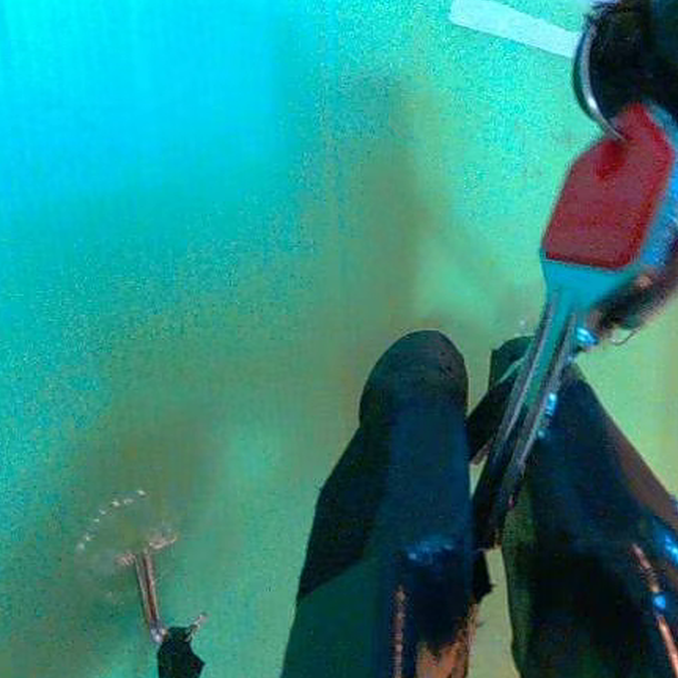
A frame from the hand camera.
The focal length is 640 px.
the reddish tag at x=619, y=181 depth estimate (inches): 3.0
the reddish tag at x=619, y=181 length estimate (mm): 19
